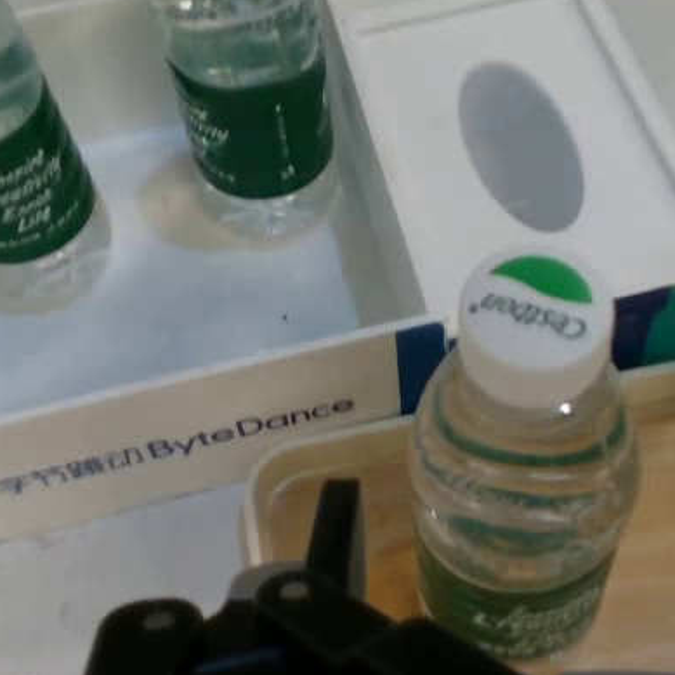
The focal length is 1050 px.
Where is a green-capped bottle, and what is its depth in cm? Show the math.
Position in the image: (523, 462)
Opposite edges: (409, 465), (634, 446)
Span in pixels = √((634 − 409)² + (465 − 446)²) = 226 px
Real span ≈ 5.5 cm
Distance from the camera = focal length × real span / span in pixels = 1050 × 5.5 / 226 = 25.6 cm
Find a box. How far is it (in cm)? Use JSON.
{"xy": [6, 420], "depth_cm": 33.4}
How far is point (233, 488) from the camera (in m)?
0.407
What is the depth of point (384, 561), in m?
0.381
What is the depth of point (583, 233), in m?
0.369
